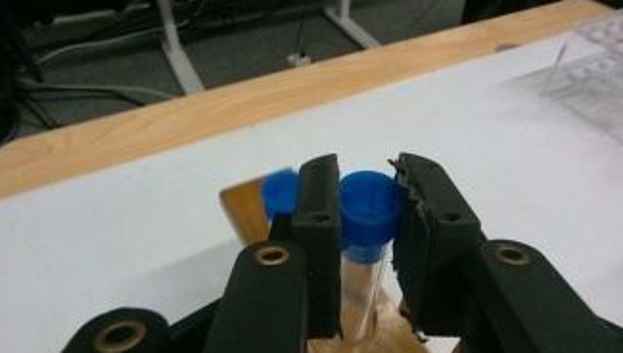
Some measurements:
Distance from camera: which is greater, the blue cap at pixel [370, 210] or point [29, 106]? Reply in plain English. Given the blue cap at pixel [370, 210] and point [29, 106], the farther one from the lens is point [29, 106].
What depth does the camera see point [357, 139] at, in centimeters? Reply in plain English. The camera is separated from point [357, 139] by 34.6 centimeters.
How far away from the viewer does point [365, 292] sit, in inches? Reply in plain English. The distance from the camera to point [365, 292] is 4.2 inches.
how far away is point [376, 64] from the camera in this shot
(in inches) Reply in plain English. Point [376, 64] has a depth from the camera of 18.6 inches.
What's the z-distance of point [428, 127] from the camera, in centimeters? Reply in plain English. From the viewpoint of this photo, point [428, 127] is 35.9 centimeters away.
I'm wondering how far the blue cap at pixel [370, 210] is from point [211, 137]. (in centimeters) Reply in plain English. Going straight from point [211, 137] to the blue cap at pixel [370, 210] covers 30.6 centimeters.
